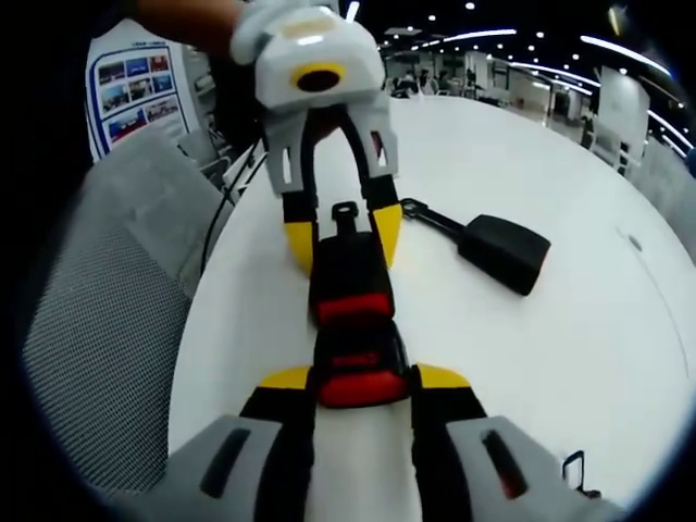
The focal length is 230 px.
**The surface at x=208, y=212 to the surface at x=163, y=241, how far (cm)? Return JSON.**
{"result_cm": 8.4}

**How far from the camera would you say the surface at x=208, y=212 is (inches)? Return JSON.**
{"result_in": 10.5}

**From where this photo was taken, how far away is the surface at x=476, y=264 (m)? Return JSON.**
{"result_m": 0.168}

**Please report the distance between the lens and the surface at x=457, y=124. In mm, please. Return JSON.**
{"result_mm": 508}

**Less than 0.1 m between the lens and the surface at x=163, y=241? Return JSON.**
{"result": false}

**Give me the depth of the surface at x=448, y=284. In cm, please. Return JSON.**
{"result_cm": 16.1}

